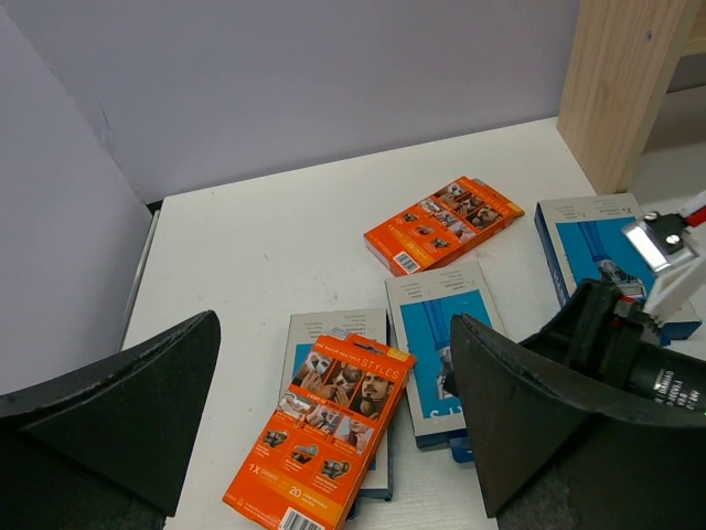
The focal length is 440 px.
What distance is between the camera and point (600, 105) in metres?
0.54

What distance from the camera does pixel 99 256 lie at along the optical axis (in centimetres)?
62.5

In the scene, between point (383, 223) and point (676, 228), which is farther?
point (383, 223)

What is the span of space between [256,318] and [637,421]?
1.729 feet

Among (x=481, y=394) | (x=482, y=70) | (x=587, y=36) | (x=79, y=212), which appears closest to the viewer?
(x=481, y=394)

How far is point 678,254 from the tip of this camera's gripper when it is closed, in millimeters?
220

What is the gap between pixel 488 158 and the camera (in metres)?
0.67

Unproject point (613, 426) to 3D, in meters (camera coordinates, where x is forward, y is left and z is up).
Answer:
(0.058, -0.035, -0.021)

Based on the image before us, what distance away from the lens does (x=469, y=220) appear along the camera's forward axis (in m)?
0.56

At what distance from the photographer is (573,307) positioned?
24.6 cm

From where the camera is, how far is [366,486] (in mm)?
376

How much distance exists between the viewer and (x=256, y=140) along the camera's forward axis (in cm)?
69.4

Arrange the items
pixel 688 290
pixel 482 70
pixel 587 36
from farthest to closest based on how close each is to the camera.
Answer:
pixel 482 70, pixel 587 36, pixel 688 290

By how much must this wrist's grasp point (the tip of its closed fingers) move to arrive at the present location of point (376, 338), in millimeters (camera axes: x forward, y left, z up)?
(316, -33, -56)

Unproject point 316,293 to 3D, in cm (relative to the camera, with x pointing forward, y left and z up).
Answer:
(56.7, 4.5, -3.0)

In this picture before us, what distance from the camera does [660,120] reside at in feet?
2.12

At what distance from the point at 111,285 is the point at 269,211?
0.849 feet

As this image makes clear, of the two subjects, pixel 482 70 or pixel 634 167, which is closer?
pixel 634 167

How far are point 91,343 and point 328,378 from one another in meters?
0.36

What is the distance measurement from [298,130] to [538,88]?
380 mm

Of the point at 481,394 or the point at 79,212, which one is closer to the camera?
the point at 481,394

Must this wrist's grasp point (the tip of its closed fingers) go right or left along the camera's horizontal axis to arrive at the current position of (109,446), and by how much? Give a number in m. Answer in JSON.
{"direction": "left", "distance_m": 0.041}

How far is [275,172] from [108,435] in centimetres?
69.8

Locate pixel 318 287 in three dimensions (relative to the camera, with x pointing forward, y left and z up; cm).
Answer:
(57.1, 4.3, -2.3)

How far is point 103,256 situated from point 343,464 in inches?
19.01

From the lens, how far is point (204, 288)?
60.8cm

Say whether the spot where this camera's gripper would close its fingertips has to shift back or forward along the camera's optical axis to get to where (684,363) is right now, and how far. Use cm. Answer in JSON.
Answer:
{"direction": "forward", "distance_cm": 8.4}
